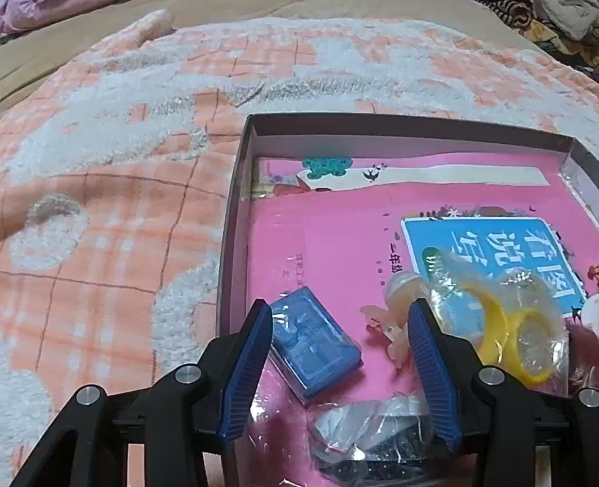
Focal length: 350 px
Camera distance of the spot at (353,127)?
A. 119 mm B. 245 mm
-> B. 245 mm
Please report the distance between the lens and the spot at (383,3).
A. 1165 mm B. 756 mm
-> B. 756 mm
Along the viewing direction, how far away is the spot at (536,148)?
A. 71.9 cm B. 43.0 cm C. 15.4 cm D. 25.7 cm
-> D. 25.7 cm
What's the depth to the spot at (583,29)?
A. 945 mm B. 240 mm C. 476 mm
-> A. 945 mm
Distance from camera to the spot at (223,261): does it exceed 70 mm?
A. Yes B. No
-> A. Yes
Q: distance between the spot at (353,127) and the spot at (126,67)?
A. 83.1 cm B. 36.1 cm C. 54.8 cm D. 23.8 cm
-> B. 36.1 cm
